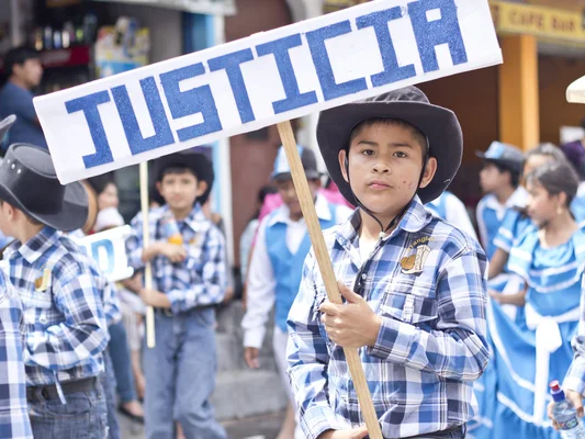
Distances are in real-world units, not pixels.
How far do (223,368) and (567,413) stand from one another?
5171 millimetres

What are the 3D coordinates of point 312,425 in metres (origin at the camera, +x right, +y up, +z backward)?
(0.05, -0.56, -2.69)

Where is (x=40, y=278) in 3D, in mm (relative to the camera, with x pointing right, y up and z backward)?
(-972, -226, -3785)

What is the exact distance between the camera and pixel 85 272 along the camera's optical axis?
3823 millimetres

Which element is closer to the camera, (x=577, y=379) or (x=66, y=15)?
(x=577, y=379)

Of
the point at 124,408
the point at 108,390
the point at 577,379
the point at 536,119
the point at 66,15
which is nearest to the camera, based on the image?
the point at 577,379

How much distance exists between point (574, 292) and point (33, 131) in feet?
14.8

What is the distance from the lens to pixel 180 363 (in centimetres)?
572

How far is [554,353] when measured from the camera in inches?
212

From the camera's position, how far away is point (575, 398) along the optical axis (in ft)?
11.6

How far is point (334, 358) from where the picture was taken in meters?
2.74

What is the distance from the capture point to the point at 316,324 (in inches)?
111

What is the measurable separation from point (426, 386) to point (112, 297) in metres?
2.67

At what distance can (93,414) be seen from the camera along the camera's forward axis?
12.9 feet

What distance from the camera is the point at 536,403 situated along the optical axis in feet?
17.7

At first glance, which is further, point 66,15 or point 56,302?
point 66,15

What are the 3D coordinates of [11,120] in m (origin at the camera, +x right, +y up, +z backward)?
(-0.90, 0.32, -3.14)

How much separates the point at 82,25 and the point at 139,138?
6.99m

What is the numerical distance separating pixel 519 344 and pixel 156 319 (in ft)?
6.95

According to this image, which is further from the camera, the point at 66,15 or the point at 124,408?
the point at 66,15

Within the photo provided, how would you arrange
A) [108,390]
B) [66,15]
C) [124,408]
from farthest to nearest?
[66,15] > [124,408] > [108,390]

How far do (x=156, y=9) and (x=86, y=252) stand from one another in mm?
5645

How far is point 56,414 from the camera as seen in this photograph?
3.80 m
